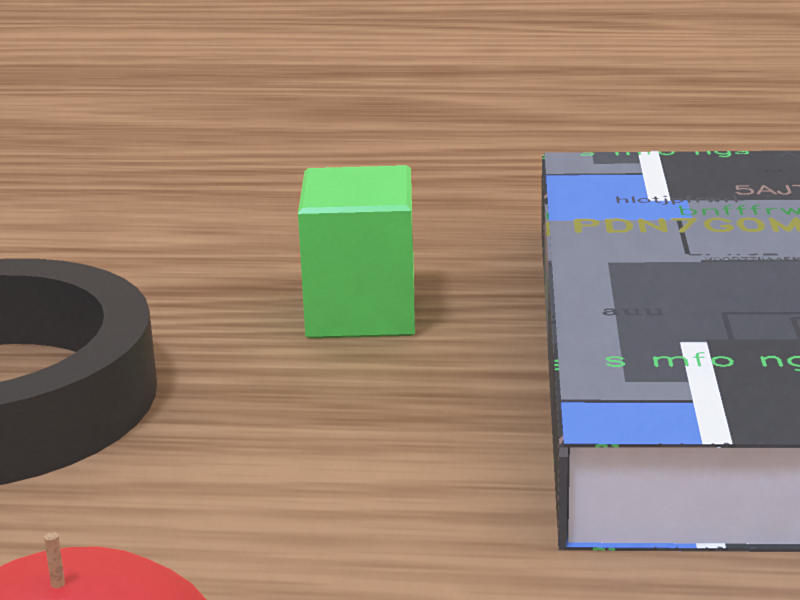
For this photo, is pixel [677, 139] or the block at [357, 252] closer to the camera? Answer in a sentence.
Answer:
The block at [357, 252] is in front.
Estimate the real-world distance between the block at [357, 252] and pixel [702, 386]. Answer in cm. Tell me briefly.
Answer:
Looks like 13.0 cm.
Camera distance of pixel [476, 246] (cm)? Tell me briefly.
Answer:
57.5 cm or so.
